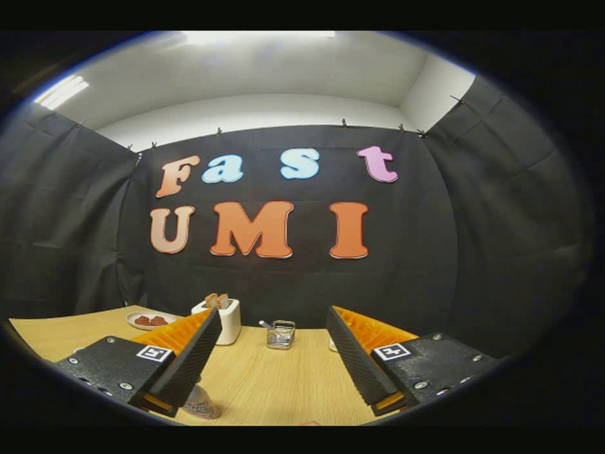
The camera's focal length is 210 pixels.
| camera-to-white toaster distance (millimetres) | 542 |
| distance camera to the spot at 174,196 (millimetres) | 952 |
